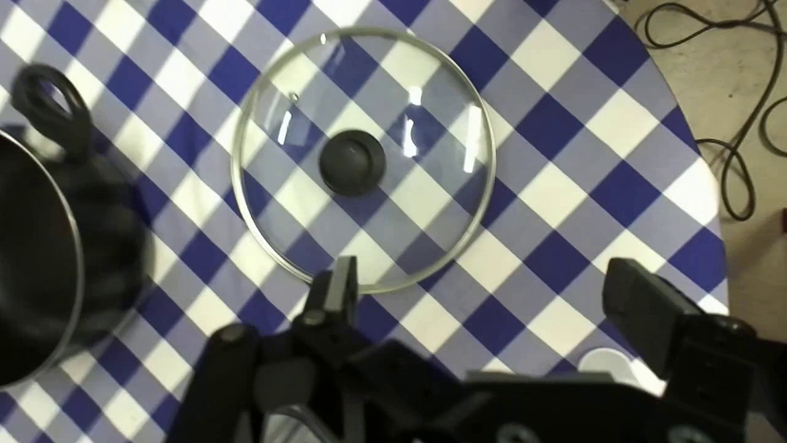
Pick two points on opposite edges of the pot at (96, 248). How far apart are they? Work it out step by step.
True size ≈ 22.7 cm
Opposite edges: (72, 85), (72, 353)
Apparent size = 353 − 85 = 268 px
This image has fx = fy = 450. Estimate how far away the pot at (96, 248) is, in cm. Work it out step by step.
Depth = focal length × true size ÷ apparent size = 450 × 22.7 ÷ 268 = 38.1 cm
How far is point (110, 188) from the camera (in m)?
0.414
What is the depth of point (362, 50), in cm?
40.9
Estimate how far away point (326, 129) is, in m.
0.423
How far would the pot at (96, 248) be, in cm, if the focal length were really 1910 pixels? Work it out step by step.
Depth = focal length × true size ÷ apparent size = 1910 × 22.7 ÷ 268 = 161.8 cm
